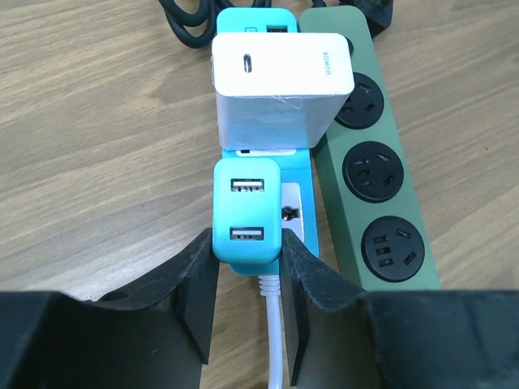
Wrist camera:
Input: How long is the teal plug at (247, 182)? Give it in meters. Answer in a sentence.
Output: It measures roughly 0.039 metres.
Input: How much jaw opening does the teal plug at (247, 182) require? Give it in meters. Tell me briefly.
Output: 0.025 metres or so.
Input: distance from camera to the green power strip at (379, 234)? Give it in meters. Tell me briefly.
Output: Roughly 0.174 metres.
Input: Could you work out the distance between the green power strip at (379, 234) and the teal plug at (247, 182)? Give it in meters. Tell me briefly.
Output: roughly 0.093 metres
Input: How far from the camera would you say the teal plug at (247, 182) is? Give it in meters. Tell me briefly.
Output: Roughly 0.118 metres from the viewpoint.
